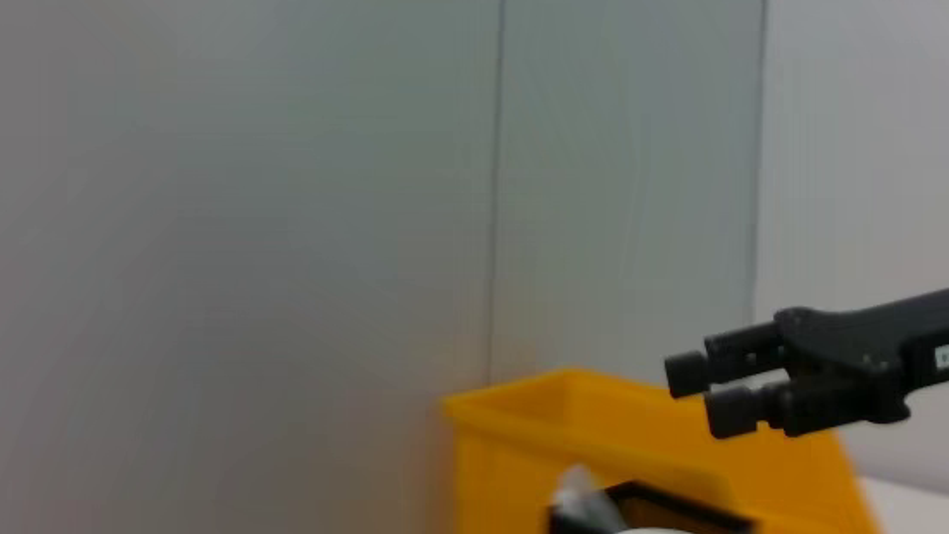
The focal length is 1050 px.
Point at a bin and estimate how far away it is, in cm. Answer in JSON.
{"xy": [522, 433], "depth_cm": 60.3}
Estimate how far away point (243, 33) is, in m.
0.53
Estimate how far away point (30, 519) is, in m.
0.46
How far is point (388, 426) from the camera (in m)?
0.62
